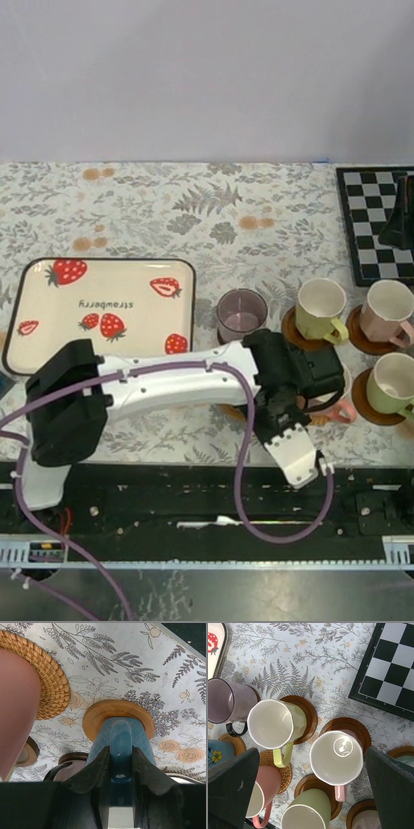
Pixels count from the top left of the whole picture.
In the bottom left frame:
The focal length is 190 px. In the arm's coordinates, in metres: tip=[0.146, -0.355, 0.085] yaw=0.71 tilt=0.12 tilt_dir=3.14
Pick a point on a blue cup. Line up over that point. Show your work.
Blue cup: at (119, 737)
Spot straight below the gripper: (123, 751)
Offset right in the picture: about -0.003 m
Offset up in the picture: about 0.018 m
Picture right, in the arm's axes = (cos(yaw), sin(yaw)) = (cos(0.71), sin(0.71)) = (0.758, 0.652)
Picture up, in the arm's axes = (-sin(yaw), cos(yaw)) = (-0.652, 0.758)
Move = offset right * picture right + offset up * picture up = -0.003 * (0.758, 0.652) + 0.018 * (-0.652, 0.758) = (-0.014, 0.012) m
Target = tip + move = (0.146, -0.355) + (-0.014, 0.012) = (0.132, -0.343) m
Length of the move = sqrt((-0.014)^2 + 0.012^2) = 0.018 m
Lined up to begin with (within 0.02 m)? 0.018 < 0.02, so yes
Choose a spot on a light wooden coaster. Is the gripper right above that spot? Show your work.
Light wooden coaster: at (118, 713)
Spot straight below the gripper: (123, 751)
Offset right in the picture: about -0.013 m
Offset up in the picture: about -0.022 m (as if seen from straight overhead; perspective puts the point's pixel above the landing spot)
Picture right, in the arm's axes = (cos(yaw), sin(yaw)) = (cos(0.71), sin(0.71)) = (0.758, 0.652)
Picture up, in the arm's axes = (-sin(yaw), cos(yaw)) = (-0.652, 0.758)
Move = offset right * picture right + offset up * picture up = -0.013 * (0.758, 0.652) + (-0.022) * (-0.652, 0.758) = (0.004, -0.025) m
Target = tip + move = (0.146, -0.355) + (0.004, -0.025) = (0.150, -0.380) m
Length of the move = sqrt(0.004^2 + (-0.025)^2) = 0.025 m
Lined up (within 0.02 m)? 0.025 >= 0.02, so no
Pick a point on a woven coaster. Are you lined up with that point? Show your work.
Woven coaster: at (48, 678)
Spot straight below the gripper: (123, 751)
Offset right in the picture: about -0.081 m
Offset up in the picture: about 0.022 m
Picture right, in the arm's axes = (cos(yaw), sin(yaw)) = (cos(0.71), sin(0.71)) = (0.758, 0.652)
Picture up, in the arm's axes = (-sin(yaw), cos(yaw)) = (-0.652, 0.758)
Move = offset right * picture right + offset up * picture up = -0.081 * (0.758, 0.652) + 0.022 * (-0.652, 0.758) = (-0.076, -0.036) m
Target = tip + move = (0.146, -0.355) + (-0.076, -0.036) = (0.070, -0.391) m
Length of the move = sqrt((-0.076)^2 + (-0.036)^2) = 0.084 m
Lined up (within 0.02 m)? 0.084 >= 0.02, so no
